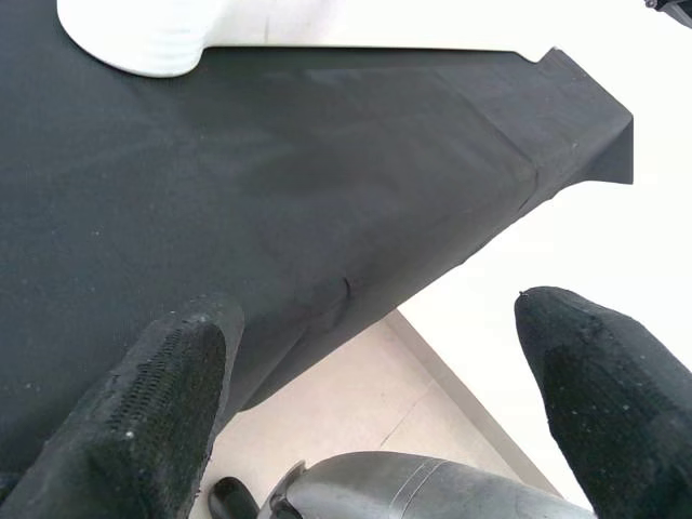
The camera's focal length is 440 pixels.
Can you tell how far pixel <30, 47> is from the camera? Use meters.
0.188 meters
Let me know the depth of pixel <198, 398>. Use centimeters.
7.6 centimeters
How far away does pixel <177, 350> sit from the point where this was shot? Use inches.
2.9 inches
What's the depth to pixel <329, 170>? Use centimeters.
24.7 centimeters
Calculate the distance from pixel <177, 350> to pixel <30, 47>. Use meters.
0.190 meters
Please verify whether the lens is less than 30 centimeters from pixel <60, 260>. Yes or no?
yes
